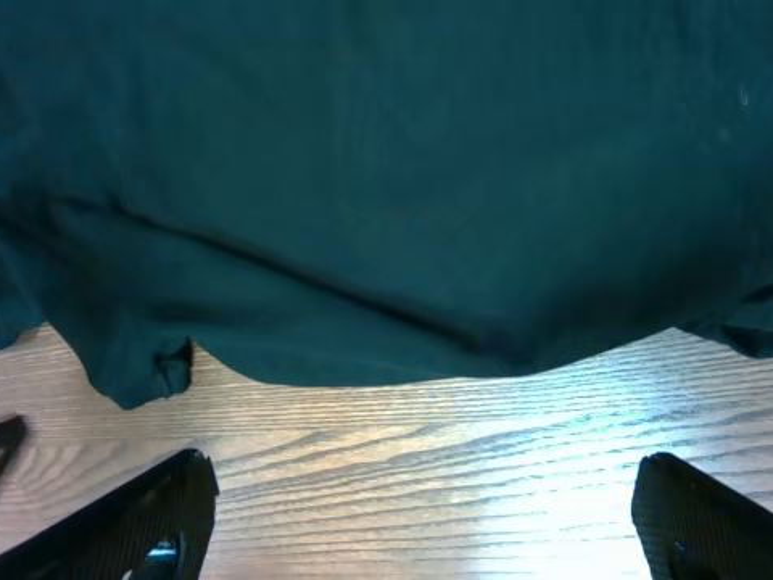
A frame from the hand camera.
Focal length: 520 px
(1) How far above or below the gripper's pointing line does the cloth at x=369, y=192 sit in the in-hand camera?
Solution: 0.5 centimetres up
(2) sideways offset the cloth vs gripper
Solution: 2.9 centimetres left
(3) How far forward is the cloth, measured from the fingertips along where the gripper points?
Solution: 18.9 centimetres
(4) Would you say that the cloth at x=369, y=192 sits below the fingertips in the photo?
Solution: no
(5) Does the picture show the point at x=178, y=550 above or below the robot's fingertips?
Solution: below
